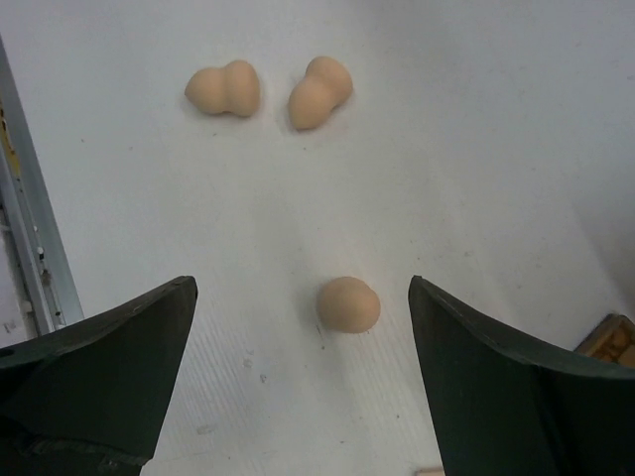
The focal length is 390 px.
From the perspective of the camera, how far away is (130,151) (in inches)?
11.48

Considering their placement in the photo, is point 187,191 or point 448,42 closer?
point 187,191

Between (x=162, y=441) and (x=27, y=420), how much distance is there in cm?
23.5

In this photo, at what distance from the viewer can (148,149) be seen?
292 millimetres

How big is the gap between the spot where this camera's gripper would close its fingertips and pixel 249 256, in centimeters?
14.3

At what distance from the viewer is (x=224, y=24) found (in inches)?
12.13

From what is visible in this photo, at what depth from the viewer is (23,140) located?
0.951 feet

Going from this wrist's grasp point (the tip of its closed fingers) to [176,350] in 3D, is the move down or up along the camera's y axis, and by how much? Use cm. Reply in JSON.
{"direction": "down", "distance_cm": 1.9}

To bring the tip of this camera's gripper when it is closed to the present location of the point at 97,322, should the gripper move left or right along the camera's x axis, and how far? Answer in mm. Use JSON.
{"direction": "left", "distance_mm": 49}

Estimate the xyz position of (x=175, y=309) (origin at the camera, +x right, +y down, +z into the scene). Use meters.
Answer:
(-0.048, 0.022, 0.130)

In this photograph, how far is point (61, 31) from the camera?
0.989 feet

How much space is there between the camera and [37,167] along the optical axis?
28.7 cm

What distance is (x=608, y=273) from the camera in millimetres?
295

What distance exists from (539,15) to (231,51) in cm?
25.7

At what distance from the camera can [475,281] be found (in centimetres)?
29.0

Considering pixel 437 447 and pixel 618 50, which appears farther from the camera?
pixel 618 50

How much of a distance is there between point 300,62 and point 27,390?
0.30m

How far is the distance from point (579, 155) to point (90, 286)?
1.269 feet

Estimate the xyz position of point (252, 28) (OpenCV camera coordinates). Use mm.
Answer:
(-52, -173, 309)

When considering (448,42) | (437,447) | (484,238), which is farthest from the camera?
(448,42)

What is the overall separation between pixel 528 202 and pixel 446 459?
0.25 m

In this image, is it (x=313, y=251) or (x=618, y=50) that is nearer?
(x=313, y=251)

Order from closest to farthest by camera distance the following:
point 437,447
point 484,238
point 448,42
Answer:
point 437,447
point 484,238
point 448,42

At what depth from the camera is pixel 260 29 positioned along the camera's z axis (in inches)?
12.15

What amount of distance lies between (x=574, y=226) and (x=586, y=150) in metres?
0.06

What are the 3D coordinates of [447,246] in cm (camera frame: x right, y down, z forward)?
(9.8, 0.2, 29.2)

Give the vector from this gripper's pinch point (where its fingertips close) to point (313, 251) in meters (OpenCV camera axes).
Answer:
(0.003, -0.011, 0.138)
